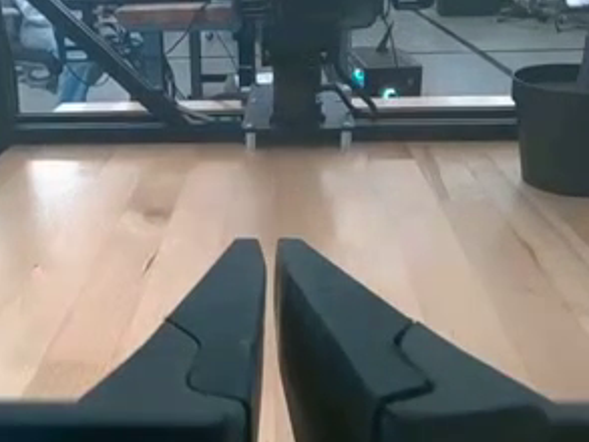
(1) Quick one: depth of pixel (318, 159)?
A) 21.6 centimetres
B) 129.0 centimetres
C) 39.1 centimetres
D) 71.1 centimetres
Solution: D
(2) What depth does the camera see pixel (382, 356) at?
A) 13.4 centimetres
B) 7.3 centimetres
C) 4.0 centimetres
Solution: B
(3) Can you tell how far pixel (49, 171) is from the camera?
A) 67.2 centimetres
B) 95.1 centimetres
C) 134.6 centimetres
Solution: A
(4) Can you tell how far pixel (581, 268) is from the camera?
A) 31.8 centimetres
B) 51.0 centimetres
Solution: B
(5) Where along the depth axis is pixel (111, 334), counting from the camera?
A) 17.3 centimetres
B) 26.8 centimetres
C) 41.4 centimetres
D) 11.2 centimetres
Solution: C
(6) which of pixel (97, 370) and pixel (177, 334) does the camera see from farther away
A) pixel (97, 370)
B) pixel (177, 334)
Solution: A
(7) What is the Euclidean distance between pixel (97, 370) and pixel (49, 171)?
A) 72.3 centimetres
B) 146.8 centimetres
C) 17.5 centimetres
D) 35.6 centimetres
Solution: D
